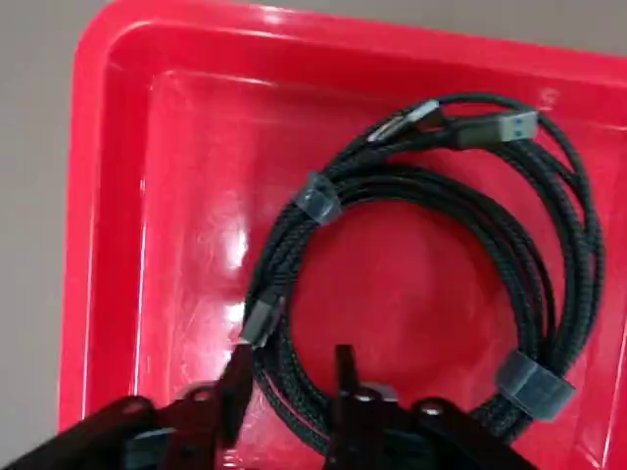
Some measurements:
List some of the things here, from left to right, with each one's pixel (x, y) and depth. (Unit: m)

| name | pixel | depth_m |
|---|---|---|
| red plastic tray | [194, 122] | 0.198 |
| black braided USB cable | [365, 171] | 0.196 |

